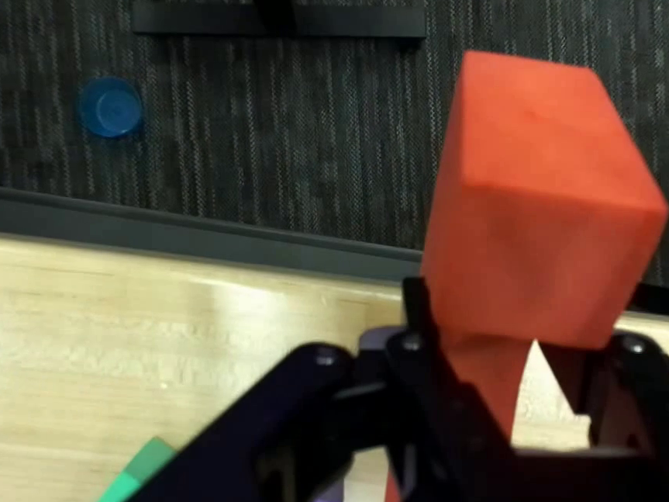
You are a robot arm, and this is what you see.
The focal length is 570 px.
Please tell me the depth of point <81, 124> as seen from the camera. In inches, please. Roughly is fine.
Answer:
approx. 49 in
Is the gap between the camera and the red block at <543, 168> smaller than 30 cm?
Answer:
yes
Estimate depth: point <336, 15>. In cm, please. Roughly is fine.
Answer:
approx. 117 cm
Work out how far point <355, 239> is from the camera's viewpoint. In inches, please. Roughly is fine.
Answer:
approx. 50 in
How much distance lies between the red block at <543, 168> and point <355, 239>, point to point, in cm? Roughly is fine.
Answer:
approx. 117 cm
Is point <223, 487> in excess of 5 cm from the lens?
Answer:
yes
